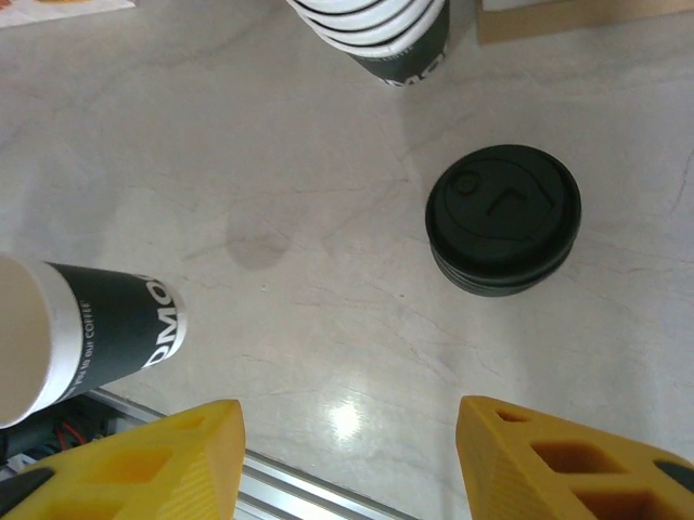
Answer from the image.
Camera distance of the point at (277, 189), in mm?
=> 382 mm
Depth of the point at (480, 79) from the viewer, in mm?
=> 318 mm
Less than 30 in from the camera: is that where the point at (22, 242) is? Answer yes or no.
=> yes
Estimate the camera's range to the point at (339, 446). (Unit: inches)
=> 15.1 in
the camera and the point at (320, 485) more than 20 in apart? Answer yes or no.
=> no
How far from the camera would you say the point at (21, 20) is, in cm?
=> 46.0 cm
